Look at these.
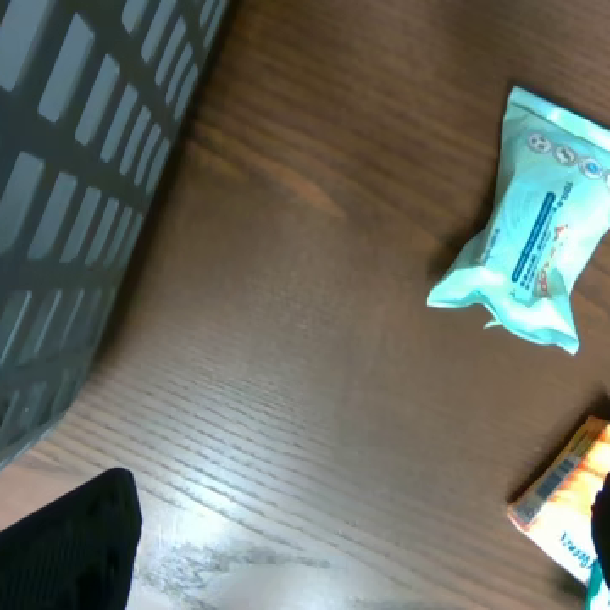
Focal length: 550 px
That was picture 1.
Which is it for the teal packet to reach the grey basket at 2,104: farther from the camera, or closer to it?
closer
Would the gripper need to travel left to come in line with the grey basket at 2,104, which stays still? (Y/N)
Y
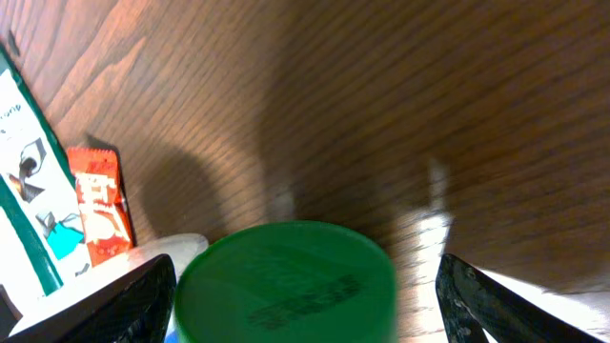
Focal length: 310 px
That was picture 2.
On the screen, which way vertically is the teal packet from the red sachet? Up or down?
down
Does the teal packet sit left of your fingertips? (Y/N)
Y
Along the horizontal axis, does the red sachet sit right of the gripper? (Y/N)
N
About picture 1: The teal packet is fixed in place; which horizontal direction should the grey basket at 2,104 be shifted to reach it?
right
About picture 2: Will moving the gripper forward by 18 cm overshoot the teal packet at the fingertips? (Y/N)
Y
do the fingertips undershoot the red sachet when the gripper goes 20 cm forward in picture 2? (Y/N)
N
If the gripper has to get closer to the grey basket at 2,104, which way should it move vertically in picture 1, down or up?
up
